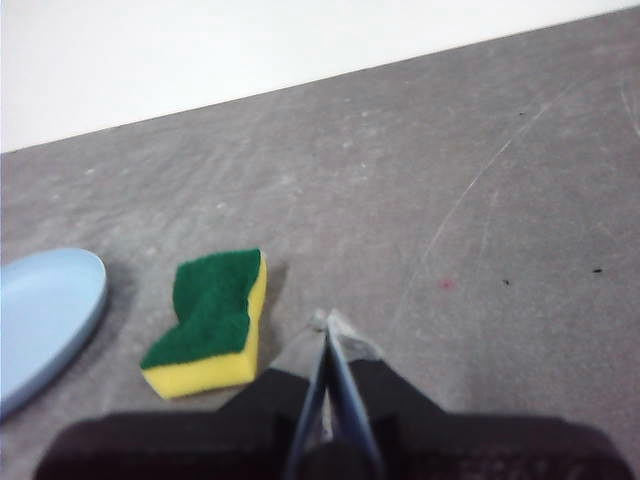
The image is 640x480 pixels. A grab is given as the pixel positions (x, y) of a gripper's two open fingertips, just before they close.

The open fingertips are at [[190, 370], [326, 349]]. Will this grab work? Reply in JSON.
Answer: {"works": false, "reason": "finger_hits_object"}

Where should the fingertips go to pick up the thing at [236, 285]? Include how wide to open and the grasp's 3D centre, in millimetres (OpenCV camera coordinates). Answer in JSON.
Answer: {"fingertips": [[173, 319], [282, 284]], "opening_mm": 84, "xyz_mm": [-74, 47, 334]}

